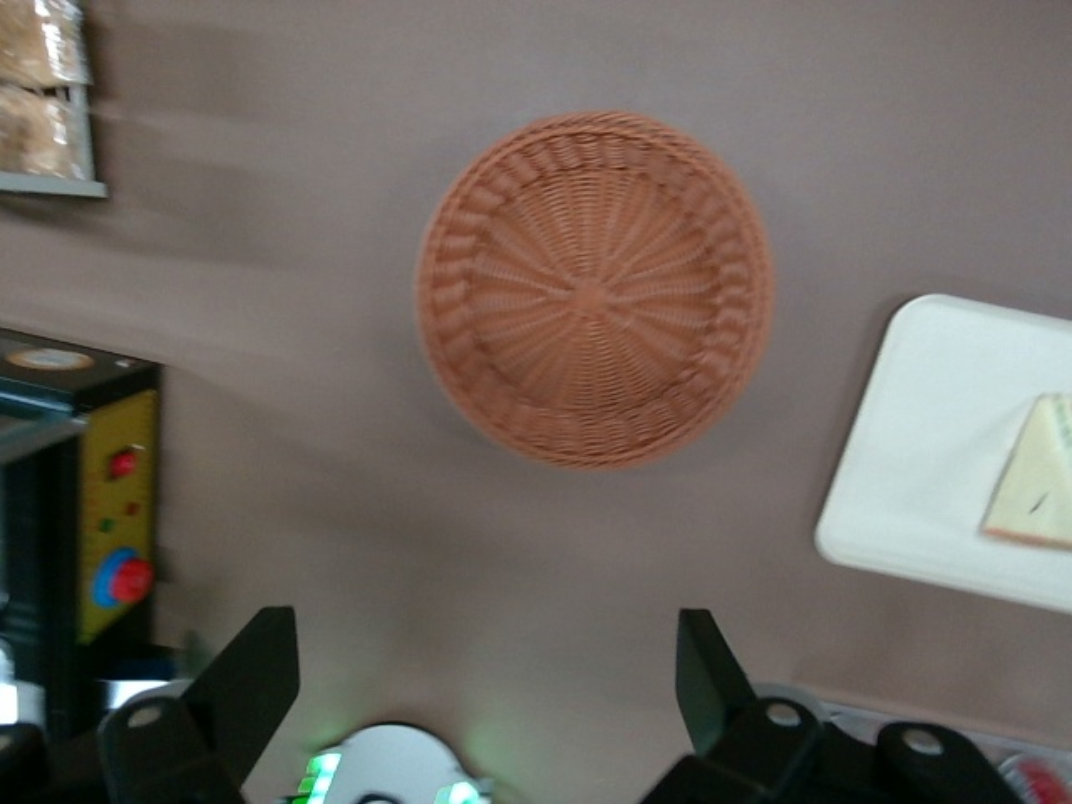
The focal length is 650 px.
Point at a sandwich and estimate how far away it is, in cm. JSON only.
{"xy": [1035, 496], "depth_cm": 61.0}
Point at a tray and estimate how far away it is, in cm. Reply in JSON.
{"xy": [922, 486], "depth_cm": 61.6}
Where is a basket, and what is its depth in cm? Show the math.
Location: (597, 310)
Edge pixels: (420, 334), (768, 247)
Size in the image = √((768 − 420)² + (334 − 247)²) = 359 px
Physical size ≈ 29.3 cm
Distance from the camera = focal length × physical size / size in the image = 650 × 29.3 / 359 = 53.1 cm
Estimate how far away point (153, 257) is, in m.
0.60
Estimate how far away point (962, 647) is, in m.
0.66
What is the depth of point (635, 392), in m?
0.59
